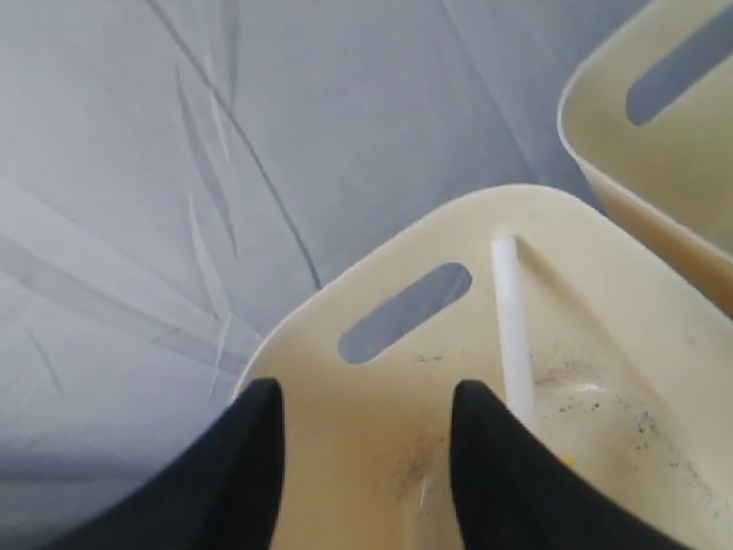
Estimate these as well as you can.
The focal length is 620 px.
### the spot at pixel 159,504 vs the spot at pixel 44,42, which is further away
the spot at pixel 44,42

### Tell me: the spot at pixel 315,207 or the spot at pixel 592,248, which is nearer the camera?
the spot at pixel 592,248

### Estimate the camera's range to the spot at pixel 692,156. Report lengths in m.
0.339 m

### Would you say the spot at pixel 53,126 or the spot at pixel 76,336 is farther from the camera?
the spot at pixel 76,336

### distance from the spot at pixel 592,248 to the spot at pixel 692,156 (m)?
0.149 m

